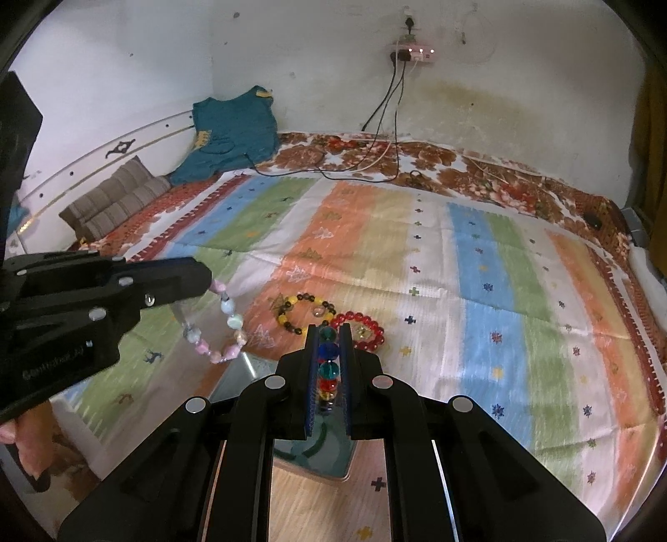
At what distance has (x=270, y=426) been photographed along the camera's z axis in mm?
64

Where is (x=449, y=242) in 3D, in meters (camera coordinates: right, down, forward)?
(0.244, -0.062, 0.497)

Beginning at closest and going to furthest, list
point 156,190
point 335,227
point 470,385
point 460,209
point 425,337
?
1. point 470,385
2. point 425,337
3. point 335,227
4. point 460,209
5. point 156,190

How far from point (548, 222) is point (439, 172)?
42.2 cm

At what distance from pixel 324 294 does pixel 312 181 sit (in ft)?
1.456

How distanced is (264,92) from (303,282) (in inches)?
40.60

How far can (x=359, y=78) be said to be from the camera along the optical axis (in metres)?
0.802

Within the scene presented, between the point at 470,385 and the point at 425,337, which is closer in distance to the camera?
the point at 470,385

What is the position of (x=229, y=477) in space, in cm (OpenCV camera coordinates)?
(-2.3, 4.6, 4.0)

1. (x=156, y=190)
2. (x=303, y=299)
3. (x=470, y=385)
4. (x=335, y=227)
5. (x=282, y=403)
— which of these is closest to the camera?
(x=282, y=403)

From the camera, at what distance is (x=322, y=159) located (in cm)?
84.8

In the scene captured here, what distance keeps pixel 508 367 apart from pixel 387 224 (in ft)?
1.244

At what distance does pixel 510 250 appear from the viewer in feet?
1.594

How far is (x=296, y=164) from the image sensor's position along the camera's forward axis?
0.836 meters

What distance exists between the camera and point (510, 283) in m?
0.404

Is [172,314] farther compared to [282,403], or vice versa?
[172,314]

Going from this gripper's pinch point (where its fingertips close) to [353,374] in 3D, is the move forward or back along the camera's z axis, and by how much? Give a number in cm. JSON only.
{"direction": "back", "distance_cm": 4.7}

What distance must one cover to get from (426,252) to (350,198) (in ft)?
0.843

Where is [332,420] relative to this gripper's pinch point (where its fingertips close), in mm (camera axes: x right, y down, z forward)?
(-2, 120, 110)

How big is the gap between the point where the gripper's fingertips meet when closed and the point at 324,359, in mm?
17

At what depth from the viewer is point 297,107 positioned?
0.969 metres

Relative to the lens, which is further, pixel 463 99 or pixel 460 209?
pixel 463 99

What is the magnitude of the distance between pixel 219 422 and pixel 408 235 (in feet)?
1.663

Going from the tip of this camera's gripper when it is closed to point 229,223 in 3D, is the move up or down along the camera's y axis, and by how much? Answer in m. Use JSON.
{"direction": "up", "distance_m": 0.150}

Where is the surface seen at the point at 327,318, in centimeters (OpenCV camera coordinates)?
(-0.7, 6.5, 35.8)

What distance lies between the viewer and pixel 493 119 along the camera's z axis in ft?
2.337

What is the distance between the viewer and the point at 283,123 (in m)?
1.039
